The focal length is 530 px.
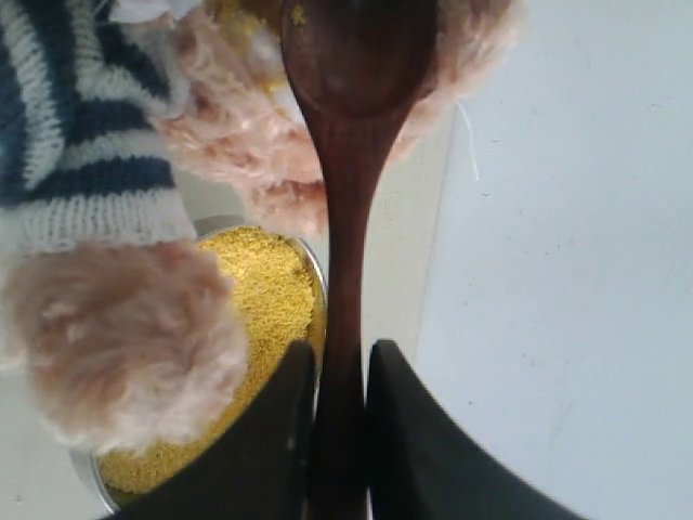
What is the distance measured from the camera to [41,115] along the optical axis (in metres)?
0.106

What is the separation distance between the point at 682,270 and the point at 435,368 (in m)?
0.245

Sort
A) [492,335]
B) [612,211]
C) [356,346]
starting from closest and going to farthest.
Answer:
[356,346]
[612,211]
[492,335]

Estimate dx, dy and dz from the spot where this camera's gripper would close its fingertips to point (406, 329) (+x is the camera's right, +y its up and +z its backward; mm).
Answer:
(64, -62, -424)

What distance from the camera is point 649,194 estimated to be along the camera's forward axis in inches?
17.15

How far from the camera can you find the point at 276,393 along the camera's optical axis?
0.092m

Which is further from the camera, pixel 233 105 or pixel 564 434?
pixel 564 434

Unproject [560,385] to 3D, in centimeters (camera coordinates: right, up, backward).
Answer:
(19.5, -13.3, -48.6)

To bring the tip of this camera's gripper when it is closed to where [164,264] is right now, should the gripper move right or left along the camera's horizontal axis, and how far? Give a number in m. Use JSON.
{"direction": "left", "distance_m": 0.040}

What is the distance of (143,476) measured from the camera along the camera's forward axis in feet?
0.786

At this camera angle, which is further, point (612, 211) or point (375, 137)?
point (612, 211)

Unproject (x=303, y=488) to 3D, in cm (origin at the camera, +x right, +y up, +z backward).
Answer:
(-0.7, -4.2, -9.1)

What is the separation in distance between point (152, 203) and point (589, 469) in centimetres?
48.5

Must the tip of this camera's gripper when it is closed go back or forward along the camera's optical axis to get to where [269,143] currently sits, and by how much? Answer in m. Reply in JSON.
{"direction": "forward", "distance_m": 0.025}

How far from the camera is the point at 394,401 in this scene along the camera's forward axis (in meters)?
0.091

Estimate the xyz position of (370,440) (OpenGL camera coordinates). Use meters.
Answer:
(0.005, -0.039, -0.104)

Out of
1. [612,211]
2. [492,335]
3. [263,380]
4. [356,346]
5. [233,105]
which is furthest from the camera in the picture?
[492,335]

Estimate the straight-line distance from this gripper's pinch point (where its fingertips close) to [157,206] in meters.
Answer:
0.058

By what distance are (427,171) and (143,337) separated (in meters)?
0.429

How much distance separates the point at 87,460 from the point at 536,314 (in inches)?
15.92

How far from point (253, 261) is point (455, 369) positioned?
0.351 m

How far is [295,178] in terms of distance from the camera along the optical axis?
163 mm

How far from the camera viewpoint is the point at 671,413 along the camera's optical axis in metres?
0.433

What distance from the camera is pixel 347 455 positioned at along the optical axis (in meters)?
0.097

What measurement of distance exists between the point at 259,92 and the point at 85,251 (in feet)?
0.176

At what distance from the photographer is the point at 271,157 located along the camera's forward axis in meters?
0.151

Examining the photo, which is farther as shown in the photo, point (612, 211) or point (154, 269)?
point (612, 211)
